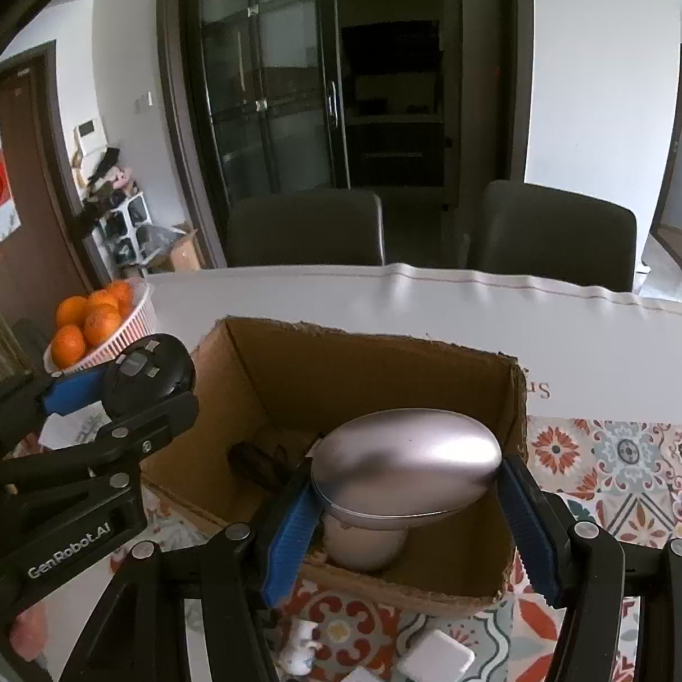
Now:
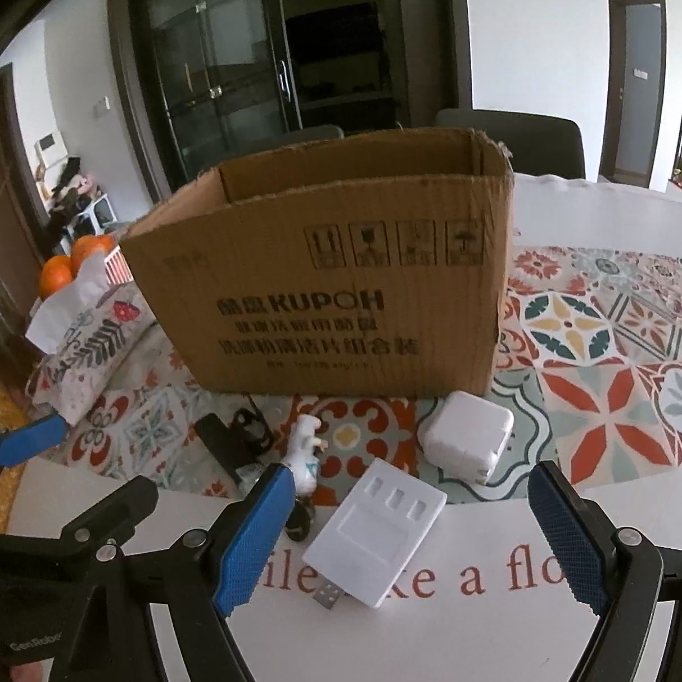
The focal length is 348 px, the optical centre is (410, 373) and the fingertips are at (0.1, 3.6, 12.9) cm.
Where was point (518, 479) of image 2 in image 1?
out of view
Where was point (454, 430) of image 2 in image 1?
[424, 663]
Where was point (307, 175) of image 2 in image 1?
[319, 361]
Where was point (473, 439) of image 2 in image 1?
[437, 672]
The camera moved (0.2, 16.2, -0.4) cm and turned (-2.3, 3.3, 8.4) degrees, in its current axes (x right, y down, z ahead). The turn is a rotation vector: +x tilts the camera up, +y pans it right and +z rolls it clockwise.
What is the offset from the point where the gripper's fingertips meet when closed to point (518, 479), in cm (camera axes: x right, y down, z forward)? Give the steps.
In image 1: out of view, so can't triangulate
Depth ≈ 19.6 cm
Right of the camera ≈ 6.6 cm
Down from the camera ≈ 6.4 cm
From the fingertips = (right, down, depth) − fingertips = (6.6, 6.4, 19.6) − (0.1, 3.6, 12.9) = (6.5, 2.8, 6.7) cm
Between the fingers? no
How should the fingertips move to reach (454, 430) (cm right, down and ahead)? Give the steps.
In image 1: (424, 663)
Lens distortion: too large to triangulate
Depth ≈ 19.1 cm
Right of the camera = (x − centre x) × depth ÷ focal length = (454 − 410) × 19.1 ÷ 348 = 2.4 cm
Down from the camera = (y − centre y) × depth ÷ focal length = (430 − 373) × 19.1 ÷ 348 = 3.1 cm
From the fingertips = (right, down, depth) − fingertips = (2.4, 3.1, 19.1) − (0.1, 3.6, 12.9) = (2.3, -0.5, 6.2) cm
Between the fingers? no
